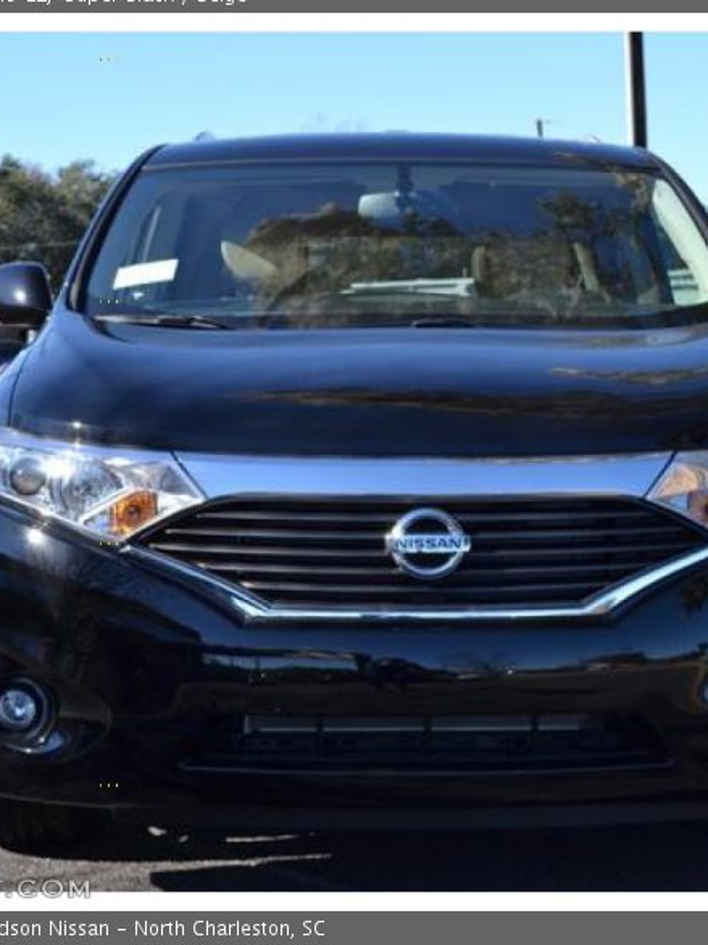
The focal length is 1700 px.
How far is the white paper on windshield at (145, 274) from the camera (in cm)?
472.3
